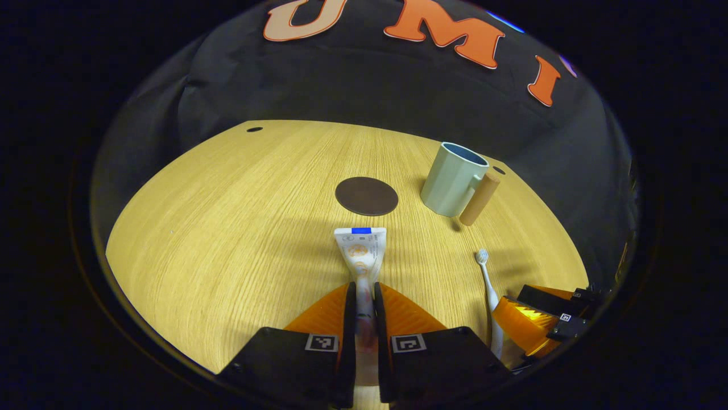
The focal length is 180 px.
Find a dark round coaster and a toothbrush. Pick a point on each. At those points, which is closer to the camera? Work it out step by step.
Dark round coaster: pixel (367, 197), depth ~ 27.1 cm
Toothbrush: pixel (481, 257), depth ~ 19.7 cm
Comparison: 19.7 < 27.1
Closer: toothbrush
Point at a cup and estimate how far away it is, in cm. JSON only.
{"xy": [456, 188], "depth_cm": 22.9}
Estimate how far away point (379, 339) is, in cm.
6.7
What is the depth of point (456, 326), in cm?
13.6
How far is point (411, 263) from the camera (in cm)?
19.7
